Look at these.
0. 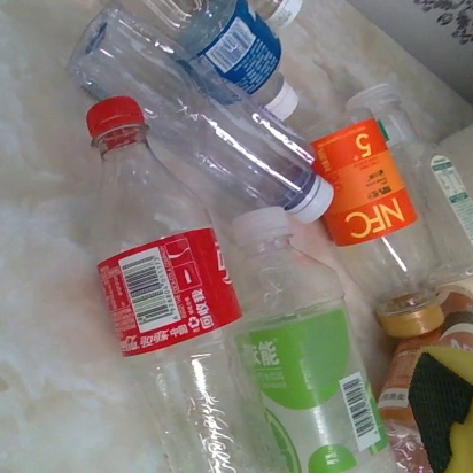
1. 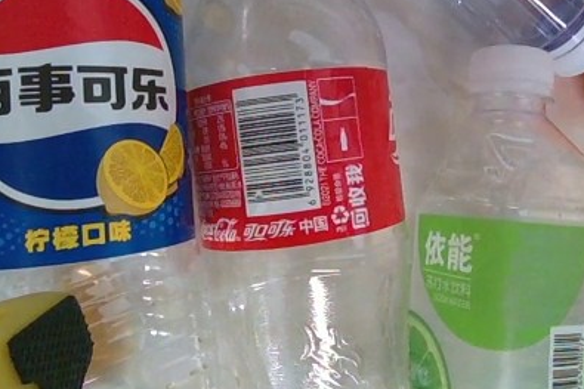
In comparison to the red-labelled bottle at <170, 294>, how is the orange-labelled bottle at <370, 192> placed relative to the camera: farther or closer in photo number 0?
Farther
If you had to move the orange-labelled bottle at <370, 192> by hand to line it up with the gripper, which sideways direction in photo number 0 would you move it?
Left
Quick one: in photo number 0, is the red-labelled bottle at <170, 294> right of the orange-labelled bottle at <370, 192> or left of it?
Left
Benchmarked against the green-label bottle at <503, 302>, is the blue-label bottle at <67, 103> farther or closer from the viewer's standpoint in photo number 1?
Closer
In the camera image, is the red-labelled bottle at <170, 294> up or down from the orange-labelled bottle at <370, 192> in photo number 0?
Down
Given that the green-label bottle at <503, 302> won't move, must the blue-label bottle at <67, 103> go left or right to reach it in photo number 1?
Right
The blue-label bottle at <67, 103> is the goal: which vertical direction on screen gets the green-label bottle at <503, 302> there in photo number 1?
Up
